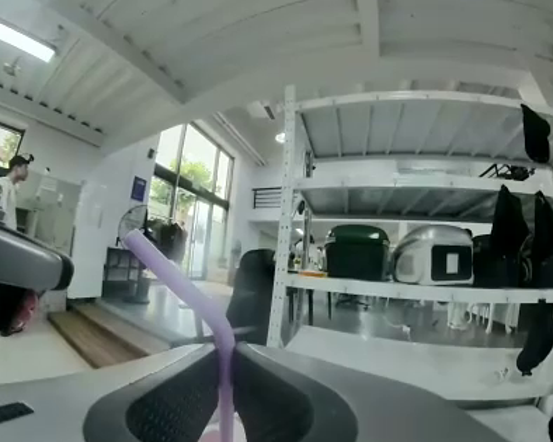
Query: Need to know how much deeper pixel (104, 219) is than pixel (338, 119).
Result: Just about 1.6 m.
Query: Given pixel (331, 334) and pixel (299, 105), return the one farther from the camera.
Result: Pixel (331, 334), it's more distant.
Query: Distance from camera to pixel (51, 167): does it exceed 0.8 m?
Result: Yes.
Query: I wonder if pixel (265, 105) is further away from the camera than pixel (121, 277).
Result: Yes.
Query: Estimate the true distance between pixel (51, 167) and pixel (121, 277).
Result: Estimated: 2.1 m.
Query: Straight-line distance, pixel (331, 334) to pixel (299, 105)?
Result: About 1.3 m apart.
